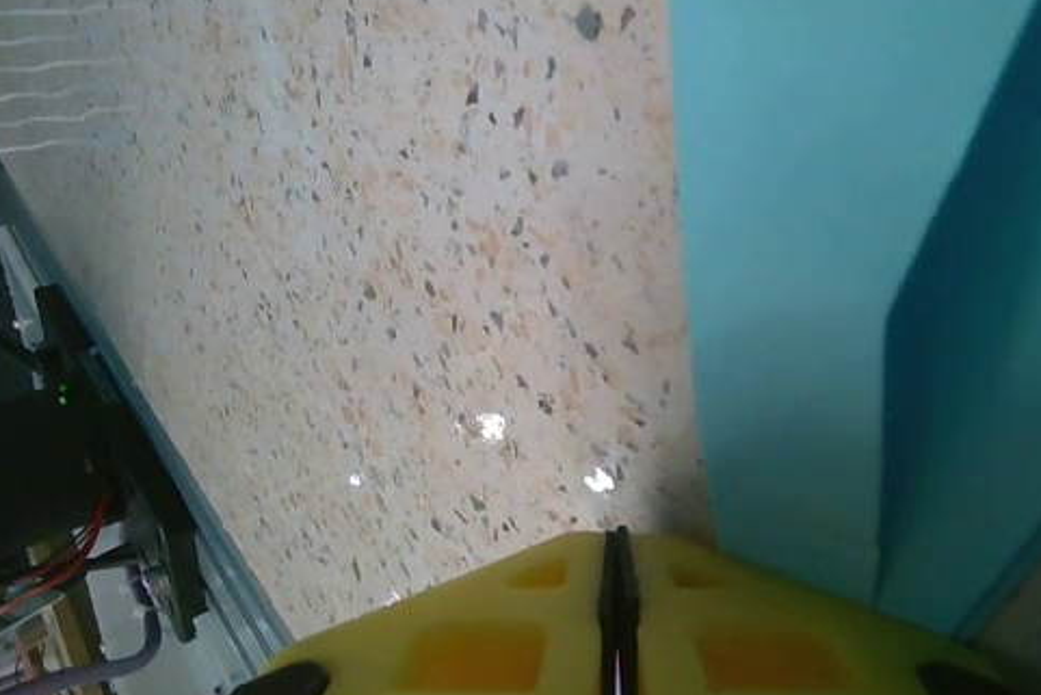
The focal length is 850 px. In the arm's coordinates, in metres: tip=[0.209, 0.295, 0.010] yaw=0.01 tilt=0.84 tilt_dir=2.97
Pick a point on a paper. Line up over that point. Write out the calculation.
Paper: pixel (864, 57)
Going straight down, the gripper lands at: (649, 556)
Gap right in the image: about 0.026 m
Gap up in the image: about 0.058 m
Image right, in the arm's axes = (cos(yaw), sin(yaw)) = (cos(0.01), sin(0.01)) = (1.000, 0.010)
Image up, in the arm's axes = (-sin(yaw), cos(yaw)) = (-0.010, 1.000)
Move = gap right * image right + gap up * image up = 0.026 * (1.000, 0.010) + 0.058 * (-0.010, 1.000) = (0.025, 0.058) m
Goal = tip + move = (0.209, 0.295) + (0.025, 0.058) = (0.234, 0.353) m
Distance to move = sqrt(0.025^2 + 0.058^2) = 0.063 m
Lined up before moving (within 0.02 m)? 0.063 >= 0.02, so no
